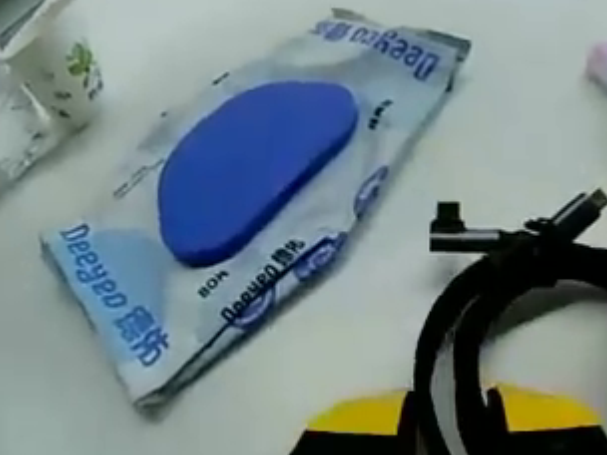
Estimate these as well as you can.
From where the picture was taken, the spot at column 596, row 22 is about 210 mm away.
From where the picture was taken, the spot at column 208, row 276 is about 168 mm away.
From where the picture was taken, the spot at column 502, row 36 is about 218 mm away.
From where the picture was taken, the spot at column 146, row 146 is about 219 mm away.
